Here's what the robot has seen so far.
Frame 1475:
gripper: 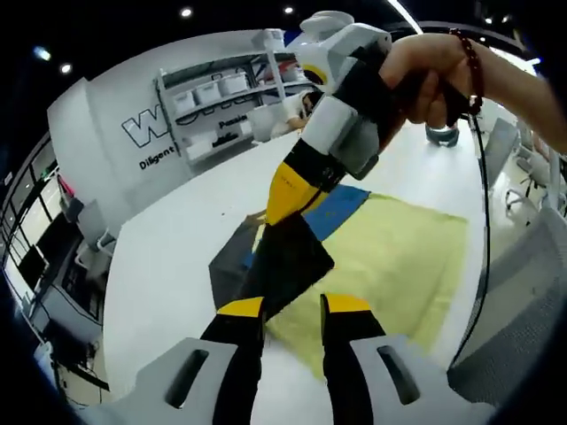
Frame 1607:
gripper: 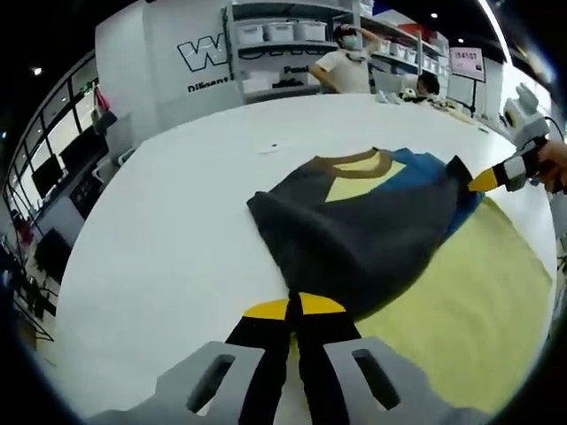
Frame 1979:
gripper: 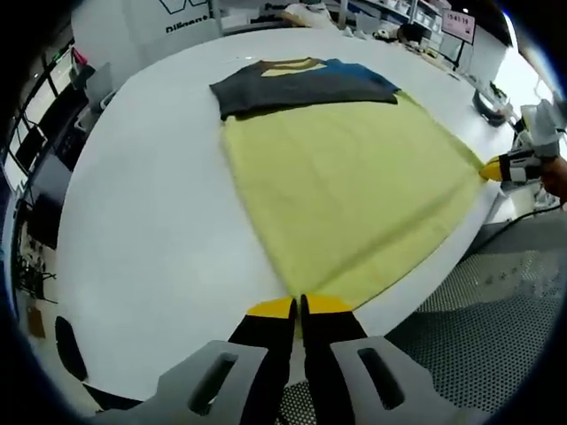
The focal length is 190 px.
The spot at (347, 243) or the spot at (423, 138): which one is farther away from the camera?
spot at (423, 138)
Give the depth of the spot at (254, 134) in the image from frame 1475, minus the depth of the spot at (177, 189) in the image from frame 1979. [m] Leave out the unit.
1.70
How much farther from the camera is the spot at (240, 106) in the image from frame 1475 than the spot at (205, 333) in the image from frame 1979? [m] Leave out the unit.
2.51
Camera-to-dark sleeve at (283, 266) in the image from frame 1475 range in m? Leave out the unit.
0.13
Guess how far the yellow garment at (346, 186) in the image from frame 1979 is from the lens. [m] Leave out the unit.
0.17
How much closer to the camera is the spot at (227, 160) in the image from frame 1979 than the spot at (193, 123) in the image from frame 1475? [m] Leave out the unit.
2.04
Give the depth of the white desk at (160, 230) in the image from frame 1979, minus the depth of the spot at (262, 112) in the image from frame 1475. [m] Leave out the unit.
-1.70
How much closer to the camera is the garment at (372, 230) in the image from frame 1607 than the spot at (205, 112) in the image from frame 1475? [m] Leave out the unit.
2.13
